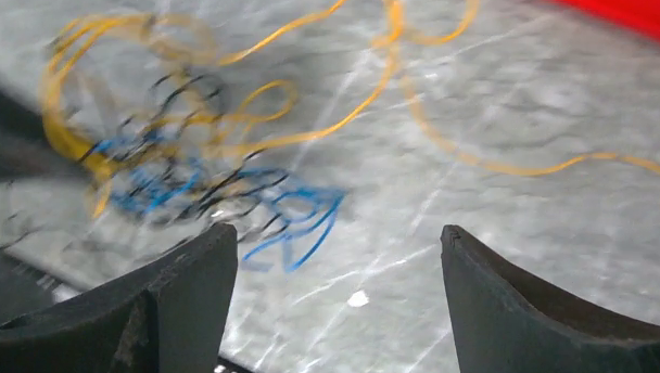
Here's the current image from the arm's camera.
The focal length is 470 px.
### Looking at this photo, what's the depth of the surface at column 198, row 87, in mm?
298 millimeters

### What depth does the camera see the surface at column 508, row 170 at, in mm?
234 millimeters

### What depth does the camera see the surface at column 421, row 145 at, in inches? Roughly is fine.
10 inches

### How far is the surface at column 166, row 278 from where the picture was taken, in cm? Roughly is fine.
10 centimeters

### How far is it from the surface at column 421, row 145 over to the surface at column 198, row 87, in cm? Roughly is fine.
15 centimeters

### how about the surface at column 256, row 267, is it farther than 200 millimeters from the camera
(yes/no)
yes

